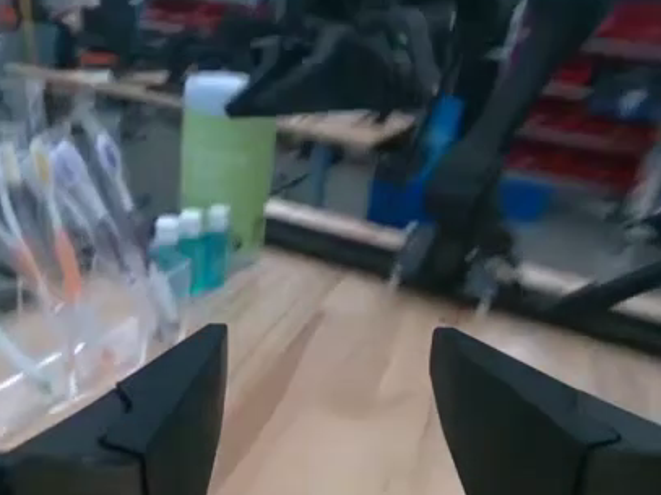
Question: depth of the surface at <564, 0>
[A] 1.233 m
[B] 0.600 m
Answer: B

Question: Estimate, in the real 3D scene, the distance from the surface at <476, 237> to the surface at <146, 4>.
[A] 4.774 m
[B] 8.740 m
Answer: A

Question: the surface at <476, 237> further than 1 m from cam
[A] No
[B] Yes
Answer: A

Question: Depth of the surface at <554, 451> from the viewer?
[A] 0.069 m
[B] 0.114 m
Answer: A

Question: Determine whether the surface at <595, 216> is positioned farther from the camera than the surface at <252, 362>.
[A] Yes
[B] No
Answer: A

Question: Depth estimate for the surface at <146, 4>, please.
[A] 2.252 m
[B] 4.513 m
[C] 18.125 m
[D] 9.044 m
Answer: B

